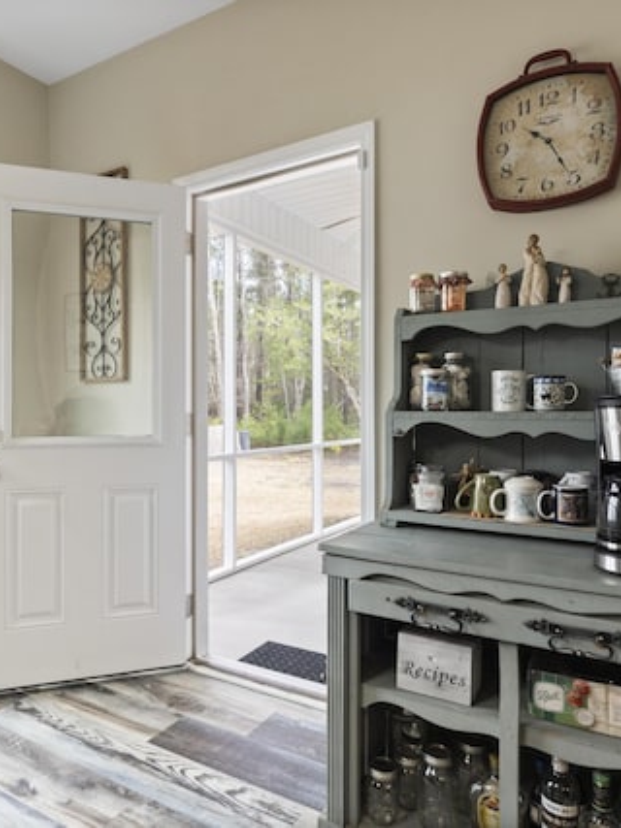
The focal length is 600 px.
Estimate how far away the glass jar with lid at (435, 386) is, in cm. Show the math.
Edges: (435, 368), (435, 411)
Physical span ≈ 12.6 cm
Span in the image = 411 - 368 = 43 px
Distance from the camera = focal length · physical span / span in the image = 600 · 12.6 / 43 = 175.8 cm
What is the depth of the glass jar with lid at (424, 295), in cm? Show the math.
Edges: (424, 272), (424, 312)
Physical span ≈ 12.0 cm
Span in the image = 312 - 272 = 40 px
Distance from the camera = focal length · physical span / span in the image = 600 · 12.0 / 40 = 180.0 cm
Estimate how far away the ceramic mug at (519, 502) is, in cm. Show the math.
Edges: (489, 498), (537, 498)
Physical span ≈ 13.1 cm
Span in the image = 537 - 489 = 48 px
Distance from the camera = focal length · physical span / span in the image = 600 · 13.1 / 48 = 163.8 cm
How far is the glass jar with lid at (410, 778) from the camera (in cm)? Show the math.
Edges: (409, 745), (409, 812)
Physical span ≈ 17.5 cm
Span in the image = 812 - 745 = 67 px
Distance from the camera = focal length · physical span / span in the image = 600 · 17.5 / 67 = 156.7 cm
